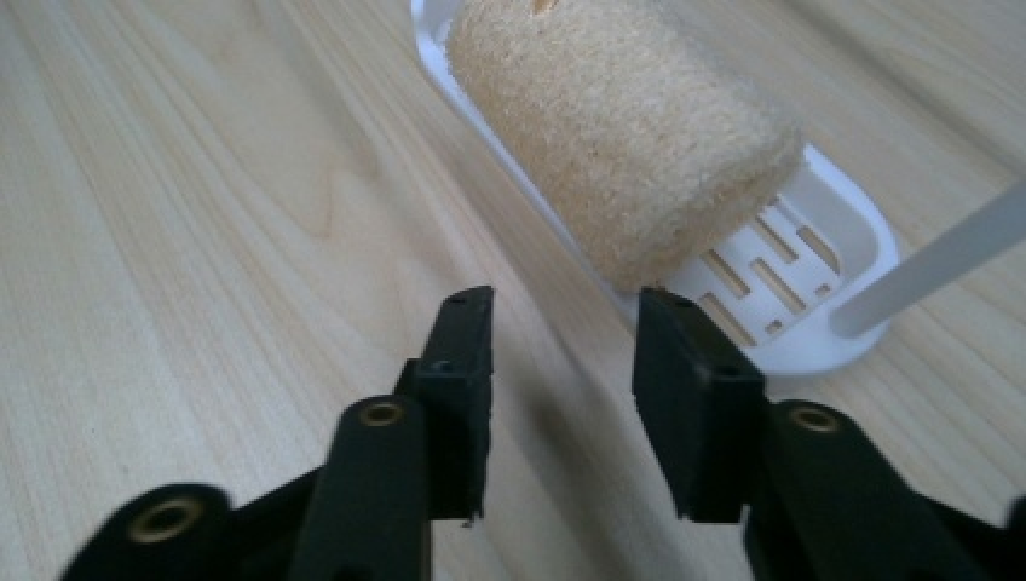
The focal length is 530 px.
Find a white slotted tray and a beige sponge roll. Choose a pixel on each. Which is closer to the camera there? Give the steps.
White slotted tray: pixel (799, 260), depth ≈ 14.1 cm
Beige sponge roll: pixel (654, 146), depth ≈ 10.4 cm
Compare the depths: 10.4 < 14.1
Closer to the camera: beige sponge roll
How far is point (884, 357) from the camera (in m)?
0.133
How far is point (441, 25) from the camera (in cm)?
17.3
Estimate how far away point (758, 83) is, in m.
0.171
